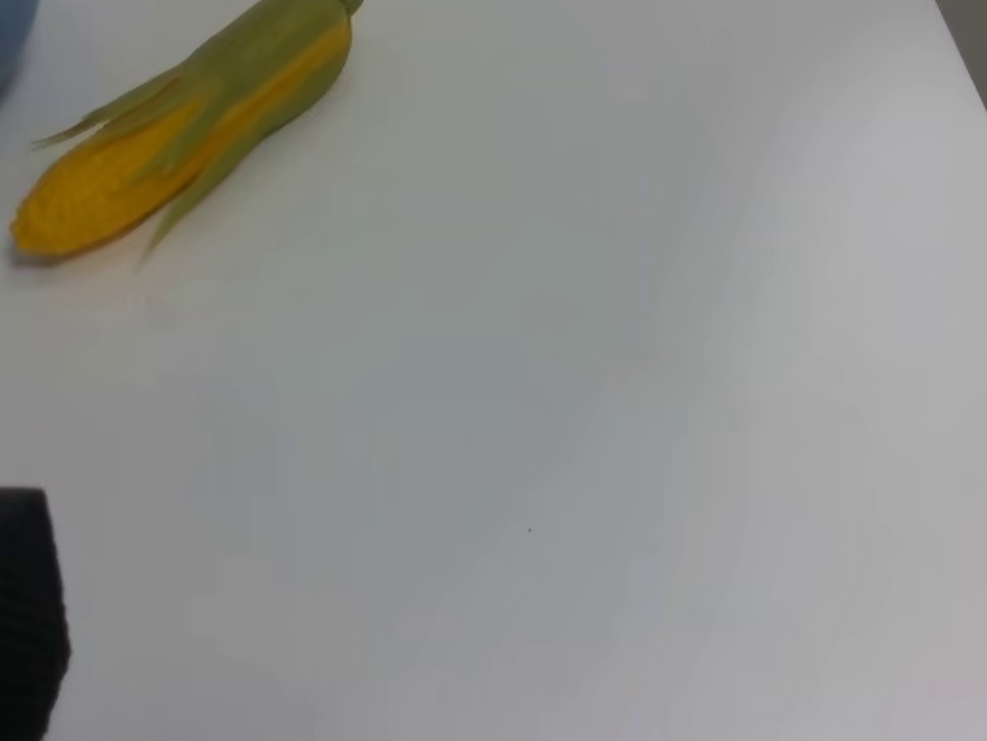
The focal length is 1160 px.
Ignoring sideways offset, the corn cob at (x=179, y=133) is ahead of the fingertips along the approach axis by 356 mm.
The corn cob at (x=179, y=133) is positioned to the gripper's left.
